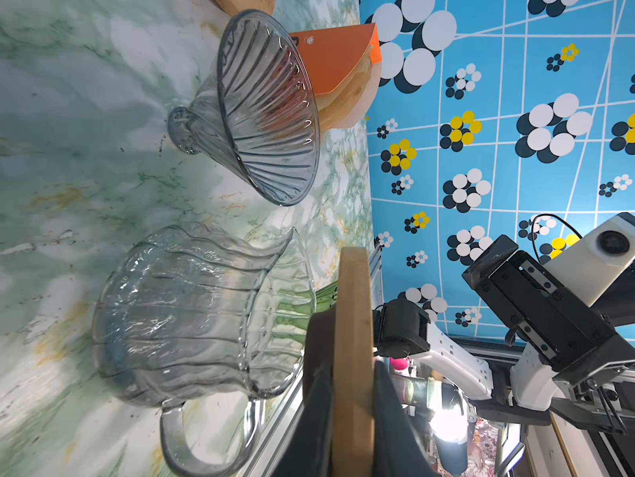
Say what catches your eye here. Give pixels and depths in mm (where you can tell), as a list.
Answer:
- glass carafe (201, 315)
- orange card (337, 54): 265 mm

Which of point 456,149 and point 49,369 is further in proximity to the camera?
point 456,149

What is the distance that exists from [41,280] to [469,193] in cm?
73.2

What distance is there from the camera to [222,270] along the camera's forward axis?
161mm

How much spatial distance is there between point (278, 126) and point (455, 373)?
1.616 ft

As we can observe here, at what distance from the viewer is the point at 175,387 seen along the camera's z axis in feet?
0.52

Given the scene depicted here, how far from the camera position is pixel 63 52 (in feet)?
0.49

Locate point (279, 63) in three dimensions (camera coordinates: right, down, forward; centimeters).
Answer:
(-2.6, -11.9, 19.1)

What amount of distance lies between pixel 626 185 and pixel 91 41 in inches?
34.39

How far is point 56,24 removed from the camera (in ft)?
0.48

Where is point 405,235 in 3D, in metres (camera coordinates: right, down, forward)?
(0.261, -0.009, 0.746)

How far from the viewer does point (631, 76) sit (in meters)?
0.44

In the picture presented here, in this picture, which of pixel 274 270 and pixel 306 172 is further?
pixel 306 172

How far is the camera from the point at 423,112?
0.63 m

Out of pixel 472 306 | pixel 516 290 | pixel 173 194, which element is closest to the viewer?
pixel 173 194

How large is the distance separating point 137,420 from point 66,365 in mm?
59

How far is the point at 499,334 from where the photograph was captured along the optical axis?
0.71 m

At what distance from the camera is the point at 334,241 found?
482 millimetres
